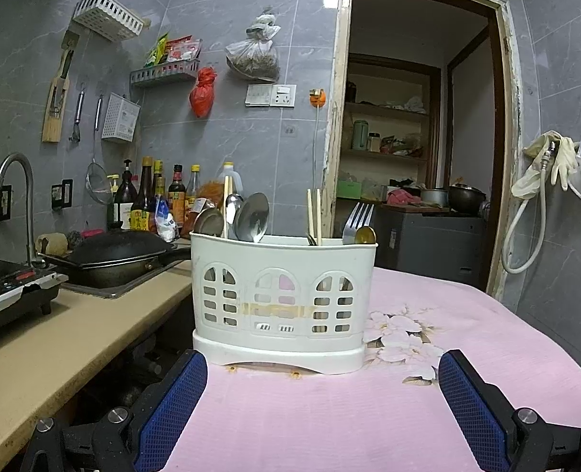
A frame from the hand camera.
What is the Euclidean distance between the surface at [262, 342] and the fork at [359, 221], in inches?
6.4
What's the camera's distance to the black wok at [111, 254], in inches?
20.9
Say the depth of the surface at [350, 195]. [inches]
82.6
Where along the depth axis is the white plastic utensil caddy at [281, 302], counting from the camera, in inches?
10.2
